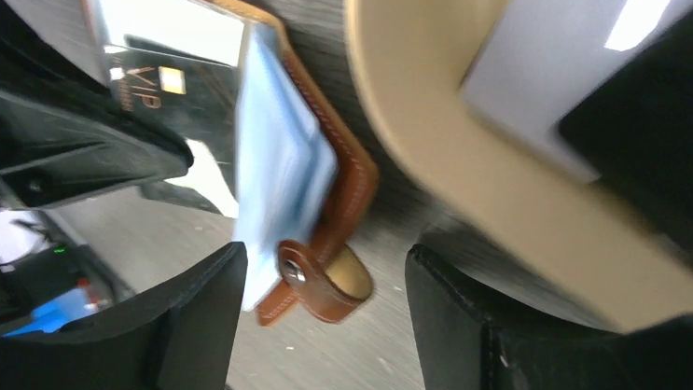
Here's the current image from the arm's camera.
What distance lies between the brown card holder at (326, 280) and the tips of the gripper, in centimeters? 2.5 centimetres
